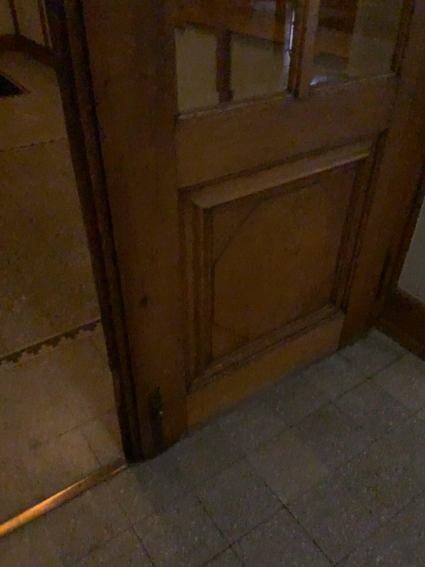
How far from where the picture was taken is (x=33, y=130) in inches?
163

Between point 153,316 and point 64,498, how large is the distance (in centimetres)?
65

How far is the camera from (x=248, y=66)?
9.67 feet

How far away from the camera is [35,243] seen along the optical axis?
261 centimetres

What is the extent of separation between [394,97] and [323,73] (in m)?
1.01

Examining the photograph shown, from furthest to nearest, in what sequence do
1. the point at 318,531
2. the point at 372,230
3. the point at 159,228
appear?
the point at 372,230, the point at 318,531, the point at 159,228

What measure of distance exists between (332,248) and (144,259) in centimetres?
71

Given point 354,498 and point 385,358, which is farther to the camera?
point 385,358

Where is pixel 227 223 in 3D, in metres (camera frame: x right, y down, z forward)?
(0.04, -0.14, 1.23)

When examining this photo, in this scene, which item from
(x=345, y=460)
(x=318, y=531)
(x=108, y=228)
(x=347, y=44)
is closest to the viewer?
(x=108, y=228)

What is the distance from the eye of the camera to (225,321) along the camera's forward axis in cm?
142

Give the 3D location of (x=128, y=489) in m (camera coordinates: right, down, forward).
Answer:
(-0.25, 0.65, 1.44)

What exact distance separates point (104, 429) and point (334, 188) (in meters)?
1.10

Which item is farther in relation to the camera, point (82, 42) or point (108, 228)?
point (108, 228)

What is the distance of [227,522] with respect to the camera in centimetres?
135

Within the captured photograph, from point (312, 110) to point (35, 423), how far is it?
1.34m

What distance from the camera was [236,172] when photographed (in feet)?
3.78

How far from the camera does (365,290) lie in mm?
1820

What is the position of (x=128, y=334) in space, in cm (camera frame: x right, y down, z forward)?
(-21, 15, 122)

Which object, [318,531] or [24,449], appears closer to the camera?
[318,531]

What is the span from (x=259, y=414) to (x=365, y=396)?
0.40 m

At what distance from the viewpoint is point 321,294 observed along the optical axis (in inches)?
65.0

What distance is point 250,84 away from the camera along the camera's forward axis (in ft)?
9.78
